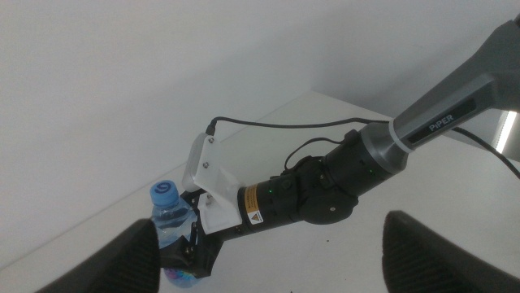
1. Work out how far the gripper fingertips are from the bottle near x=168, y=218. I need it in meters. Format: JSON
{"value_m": 0.343}
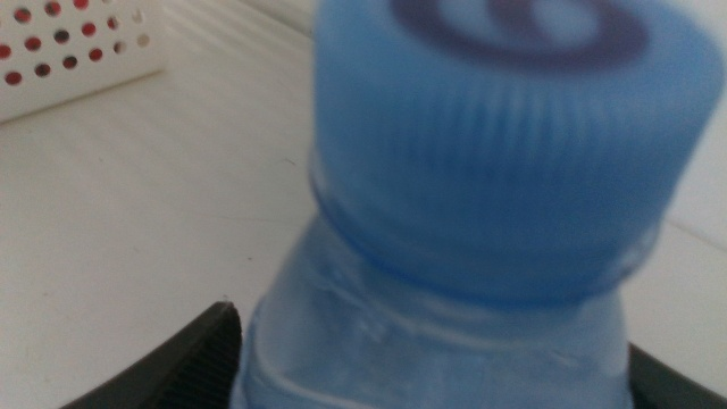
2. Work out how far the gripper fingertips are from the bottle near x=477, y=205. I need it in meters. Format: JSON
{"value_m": 0.175}
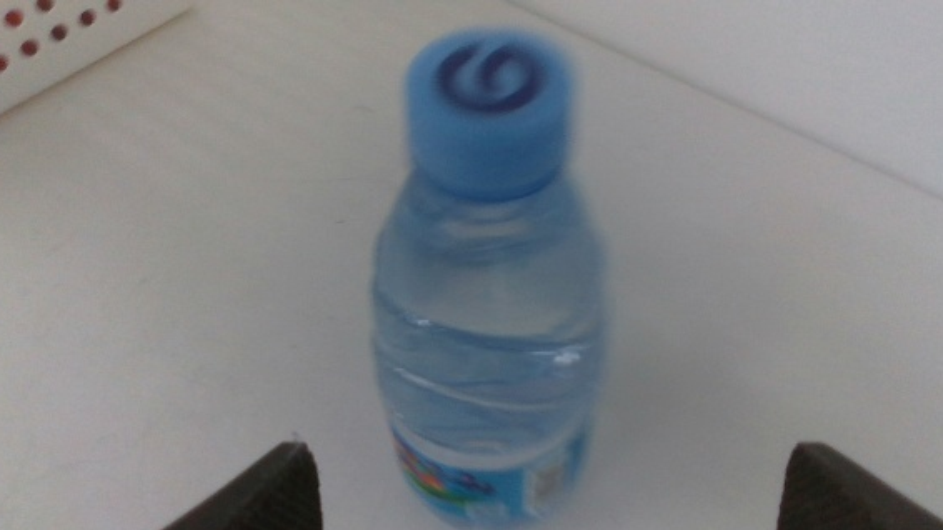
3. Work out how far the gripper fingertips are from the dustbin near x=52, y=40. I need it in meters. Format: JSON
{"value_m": 0.381}
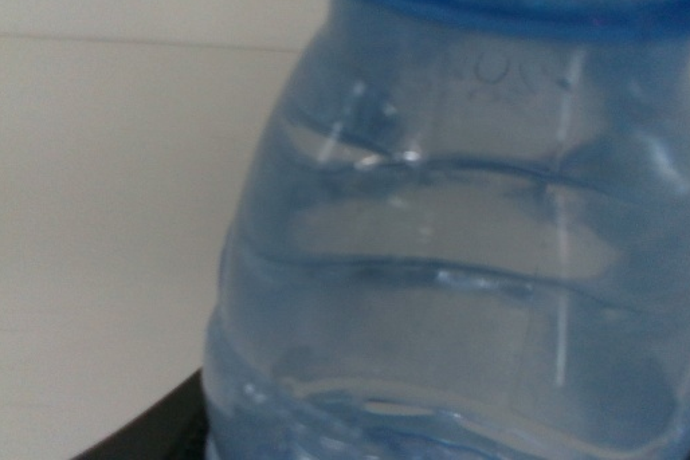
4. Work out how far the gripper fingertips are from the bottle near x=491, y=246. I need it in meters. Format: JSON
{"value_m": 0.133}
